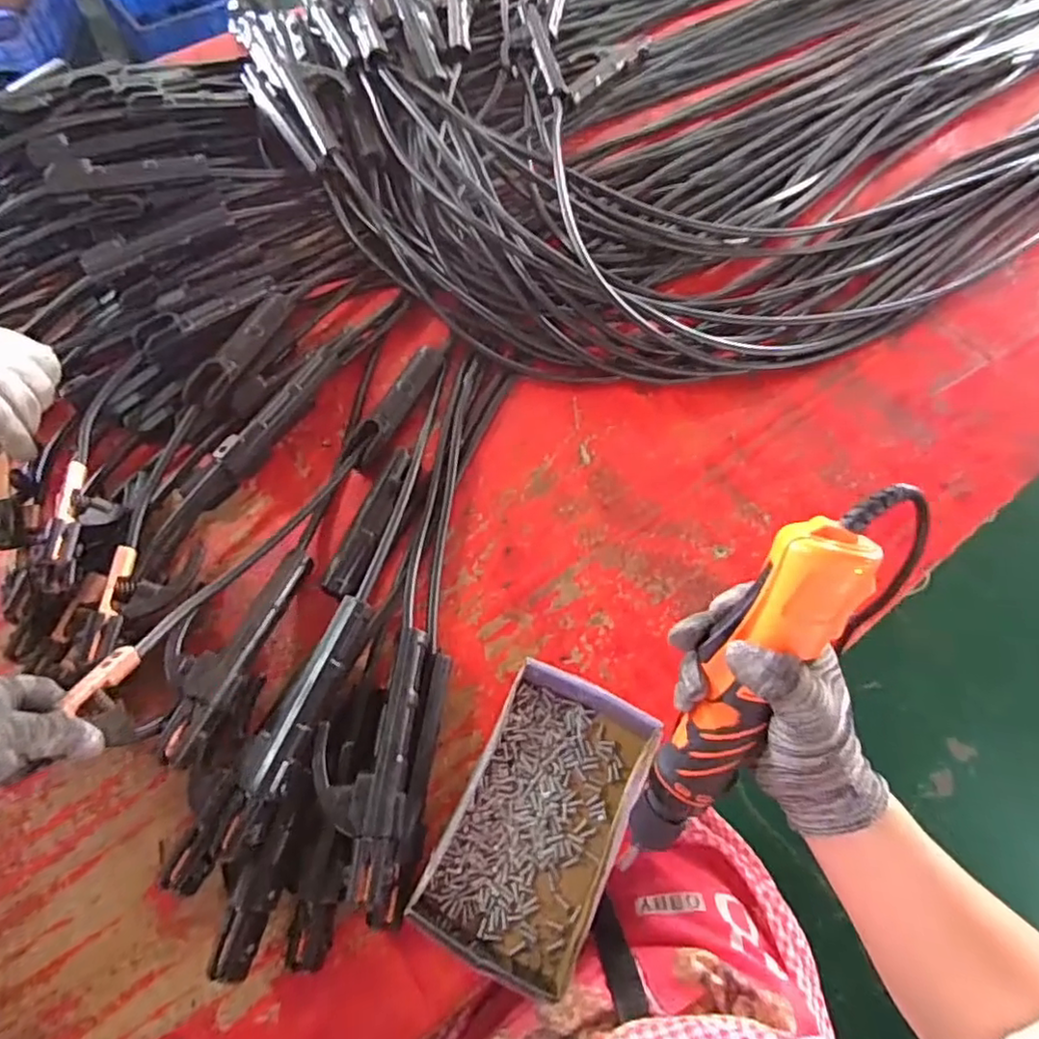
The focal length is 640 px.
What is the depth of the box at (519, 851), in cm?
49.5
